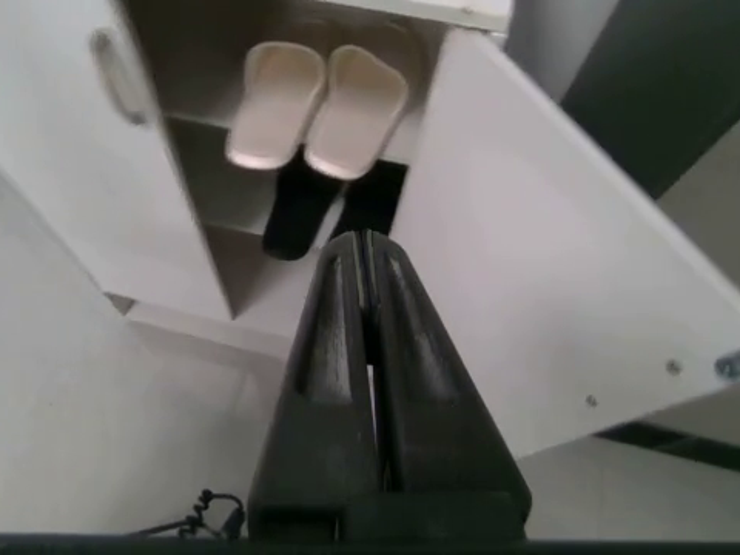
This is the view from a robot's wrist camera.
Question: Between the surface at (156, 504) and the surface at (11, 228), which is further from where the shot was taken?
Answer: The farther one is the surface at (11, 228).

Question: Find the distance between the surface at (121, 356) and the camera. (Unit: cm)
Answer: 108.1 centimetres, roughly.

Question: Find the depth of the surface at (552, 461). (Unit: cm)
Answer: Estimated at 107.5 centimetres.

